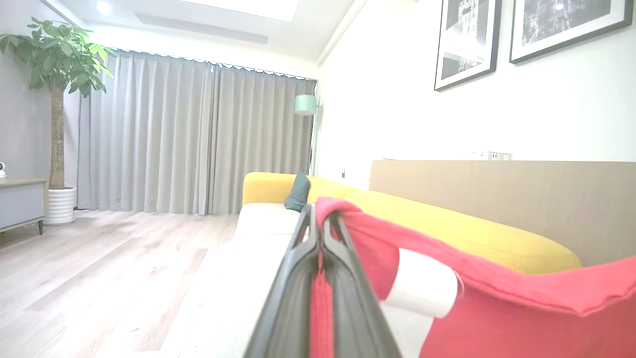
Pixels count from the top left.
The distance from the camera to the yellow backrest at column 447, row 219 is 0.8 m.
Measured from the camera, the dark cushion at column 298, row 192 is 2.4 m away.
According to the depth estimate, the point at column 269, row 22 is 2.8 m from the camera.
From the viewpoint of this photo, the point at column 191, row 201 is 3.4 m away.
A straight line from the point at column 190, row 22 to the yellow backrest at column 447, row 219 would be 3.6 m long.
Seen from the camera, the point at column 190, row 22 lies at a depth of 2.9 m.
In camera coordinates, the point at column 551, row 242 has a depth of 0.6 m.
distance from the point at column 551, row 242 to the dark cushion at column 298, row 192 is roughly 2.0 m
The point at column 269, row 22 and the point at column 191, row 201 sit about 2.5 m from each other.
